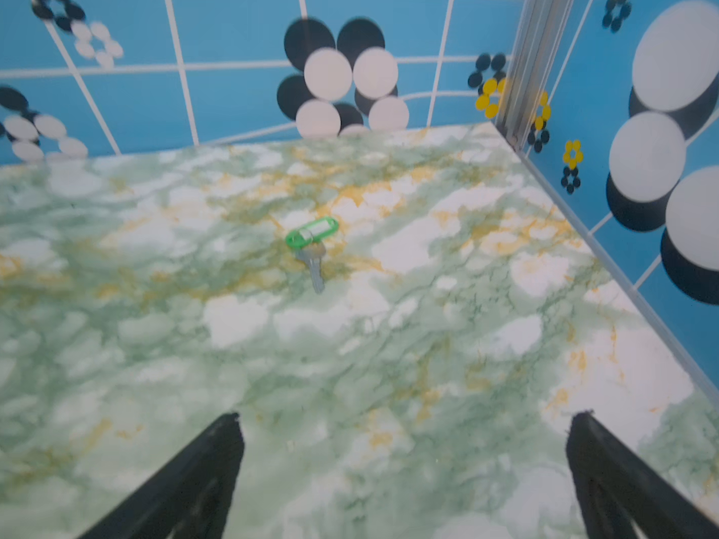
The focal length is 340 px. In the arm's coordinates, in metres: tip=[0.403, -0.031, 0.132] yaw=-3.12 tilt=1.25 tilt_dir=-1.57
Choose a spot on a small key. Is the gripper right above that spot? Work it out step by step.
Small key: at (311, 253)
Where the gripper would land: (386, 511)
Offset right in the picture: about -0.068 m
Offset up in the picture: about 0.166 m
Picture right, in the arm's axes = (cos(yaw), sin(yaw)) = (cos(-3.12), sin(-3.12)) = (-1.000, -0.022)
Picture up, in the arm's axes = (-sin(yaw), cos(yaw)) = (0.022, -1.000)
Move = offset right * picture right + offset up * picture up = -0.068 * (-1.000, -0.022) + 0.166 * (0.022, -1.000) = (0.072, -0.165) m
New position = tip + move = (0.403, -0.031) + (0.072, -0.165) = (0.475, -0.196) m
Length of the move = sqrt(0.072^2 + (-0.165)^2) = 0.180 m
Lined up (within 0.02 m)? 0.180 >= 0.02, so no
